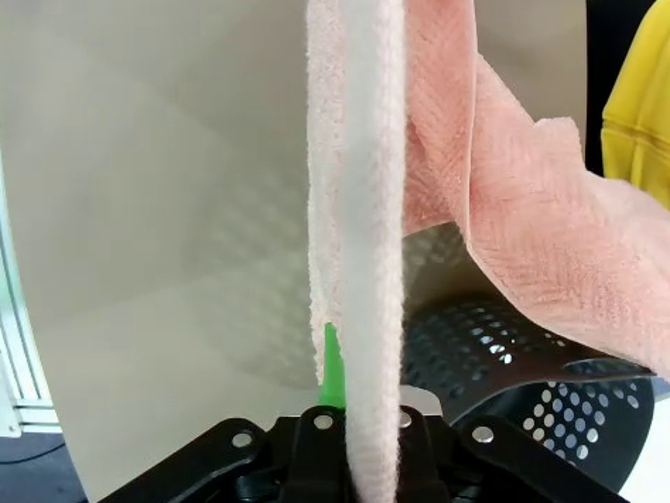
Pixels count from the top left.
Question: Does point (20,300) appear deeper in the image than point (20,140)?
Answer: yes

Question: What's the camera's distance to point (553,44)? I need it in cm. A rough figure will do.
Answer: 46

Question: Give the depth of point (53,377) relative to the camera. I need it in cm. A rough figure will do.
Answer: 48

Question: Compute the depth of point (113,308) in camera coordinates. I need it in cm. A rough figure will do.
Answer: 47

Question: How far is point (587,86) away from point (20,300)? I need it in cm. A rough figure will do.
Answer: 75

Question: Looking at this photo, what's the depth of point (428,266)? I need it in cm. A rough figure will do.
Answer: 51

